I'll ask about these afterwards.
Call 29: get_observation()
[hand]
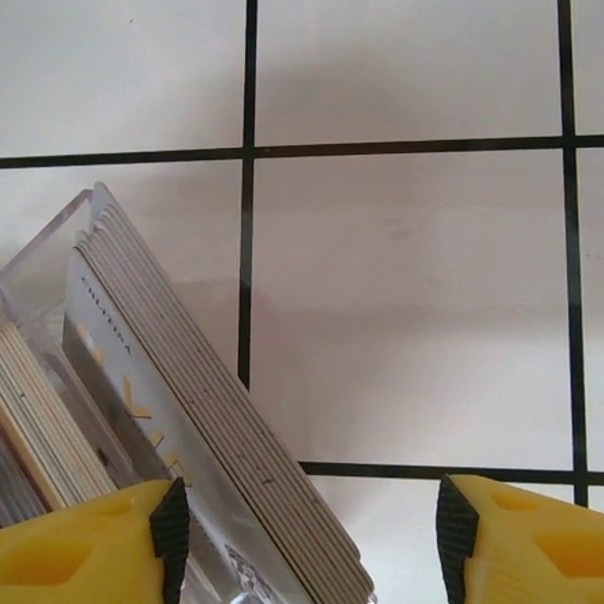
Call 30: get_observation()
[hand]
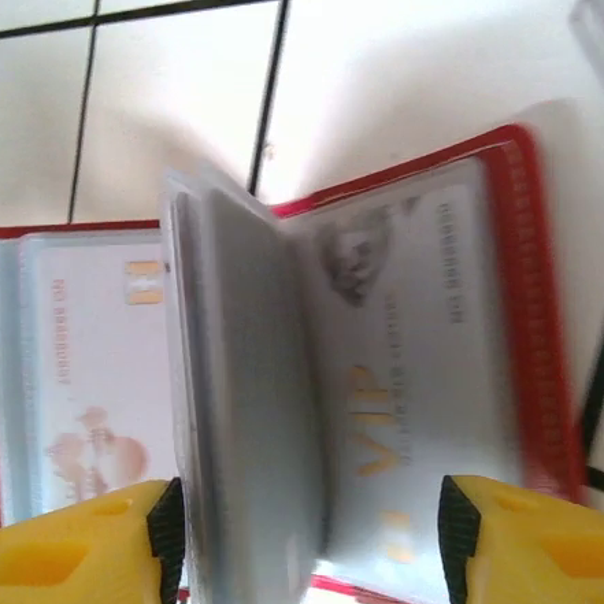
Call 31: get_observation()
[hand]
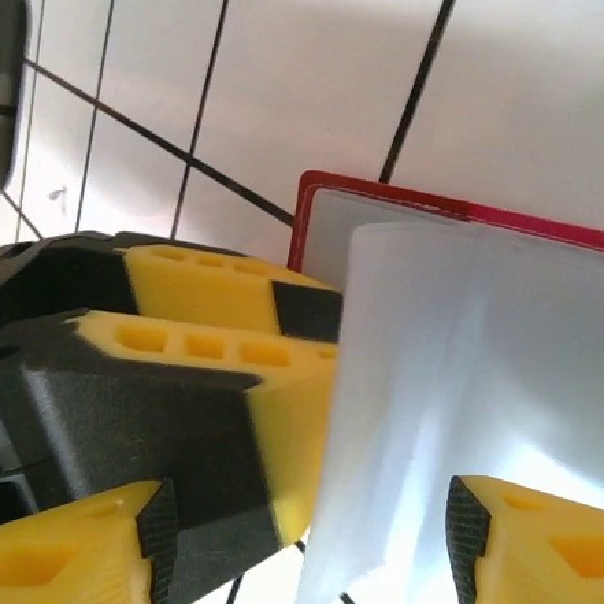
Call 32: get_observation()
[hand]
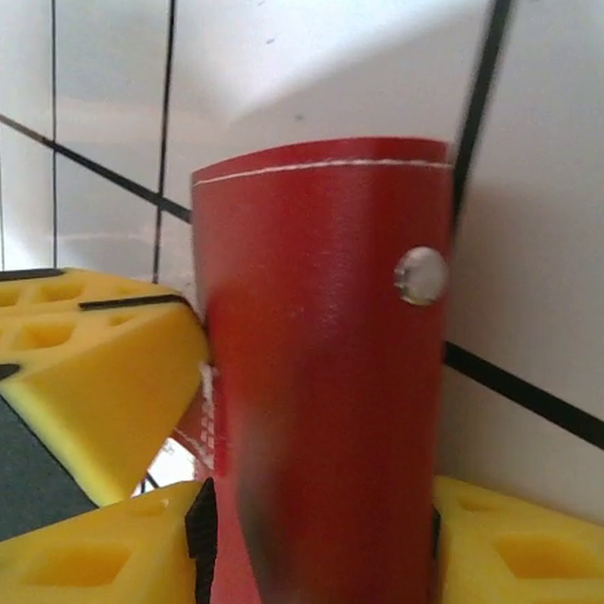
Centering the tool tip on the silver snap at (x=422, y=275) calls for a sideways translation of 1.3 centimeters right.
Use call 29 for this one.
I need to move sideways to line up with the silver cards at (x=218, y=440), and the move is 1.6 centimeters left.
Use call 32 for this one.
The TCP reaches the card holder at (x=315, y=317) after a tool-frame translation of 0.0 centimeters right, 3.9 centimeters up and 0.3 centimeters back.
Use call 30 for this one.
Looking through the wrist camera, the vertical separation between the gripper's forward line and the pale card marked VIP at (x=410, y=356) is 0.8 centimeters up.
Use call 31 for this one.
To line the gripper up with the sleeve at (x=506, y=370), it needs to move 4.8 centimeters right.
